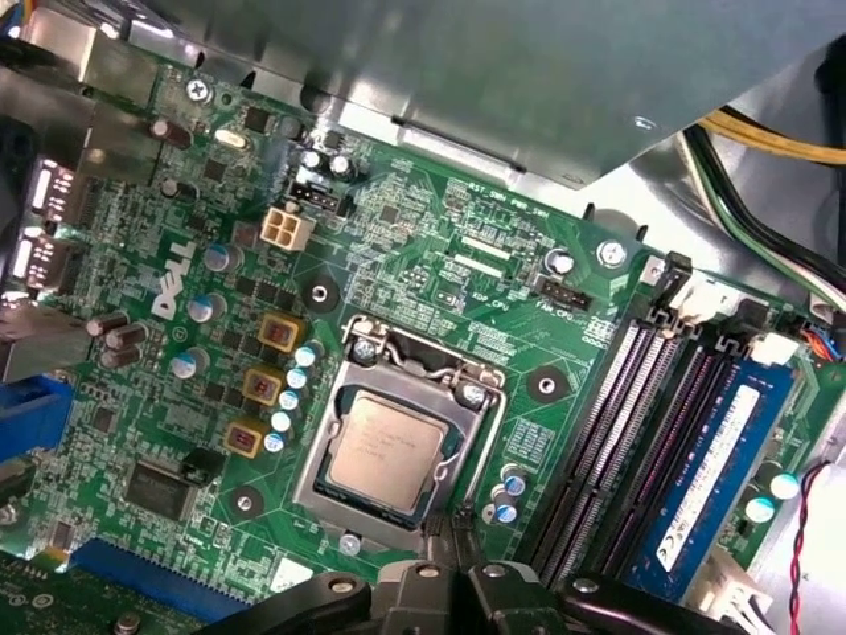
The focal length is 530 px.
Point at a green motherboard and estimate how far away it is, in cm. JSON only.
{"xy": [436, 252], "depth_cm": 15.9}
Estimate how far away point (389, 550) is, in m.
0.171
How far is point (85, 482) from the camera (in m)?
0.179
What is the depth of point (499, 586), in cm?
9.7
